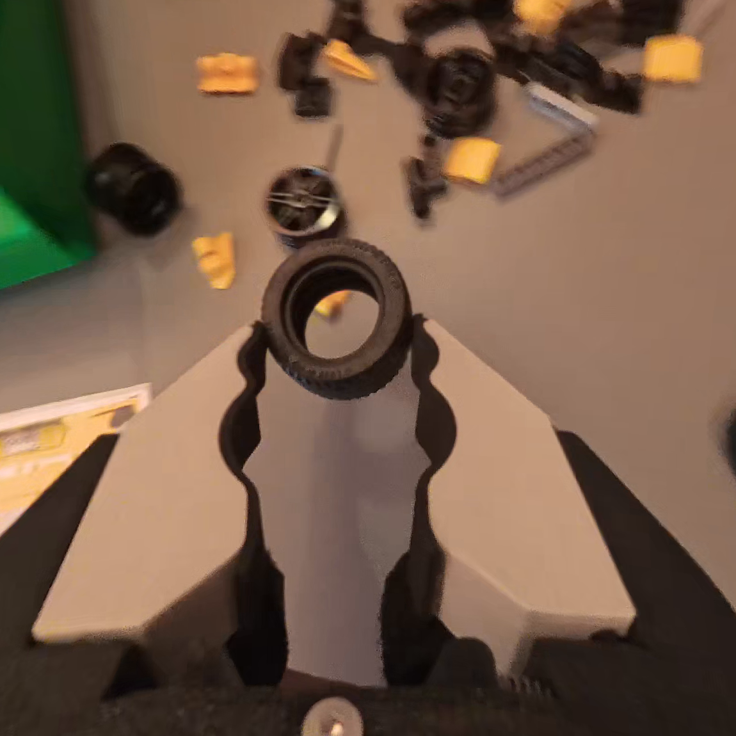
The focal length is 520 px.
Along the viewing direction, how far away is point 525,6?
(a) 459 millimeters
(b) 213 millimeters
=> b
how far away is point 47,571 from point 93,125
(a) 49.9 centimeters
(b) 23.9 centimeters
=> b
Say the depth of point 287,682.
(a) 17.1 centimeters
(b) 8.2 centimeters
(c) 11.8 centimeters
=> a
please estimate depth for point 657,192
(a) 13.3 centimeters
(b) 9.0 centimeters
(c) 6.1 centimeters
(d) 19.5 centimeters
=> d
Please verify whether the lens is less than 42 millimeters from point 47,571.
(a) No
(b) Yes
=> a
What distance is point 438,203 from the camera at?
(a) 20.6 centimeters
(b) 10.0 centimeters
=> a
